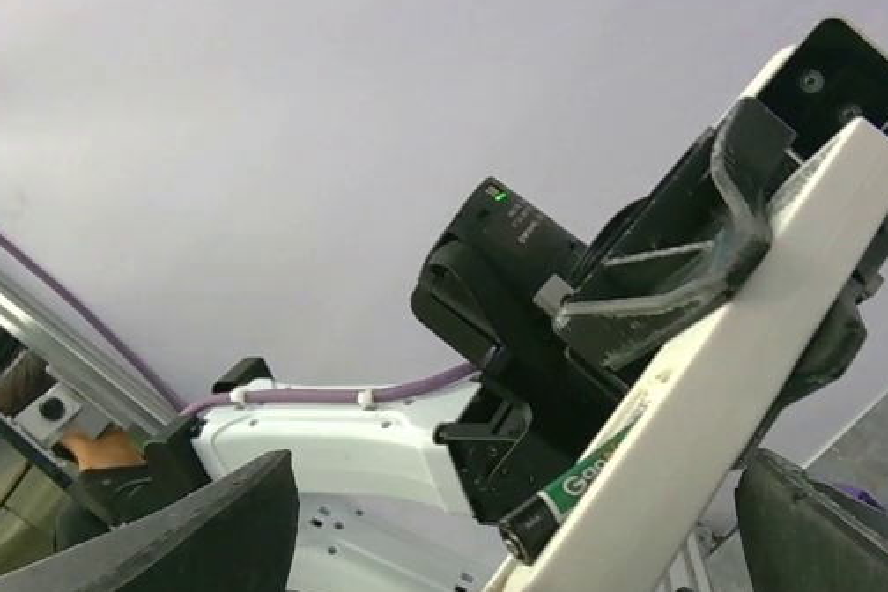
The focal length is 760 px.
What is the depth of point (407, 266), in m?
0.740
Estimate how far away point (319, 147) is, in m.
0.713
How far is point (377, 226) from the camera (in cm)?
73.0
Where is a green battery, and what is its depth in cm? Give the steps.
Pixel: (531, 525)
Edge pixels: (509, 548), (634, 423)
Apparent size = √((634 − 509)² + (548 − 423)²) = 177 px
Physical size ≈ 3.4 cm
Depth = focal length × physical size ÷ apparent size = 760 × 3.4 ÷ 177 = 14.6 cm
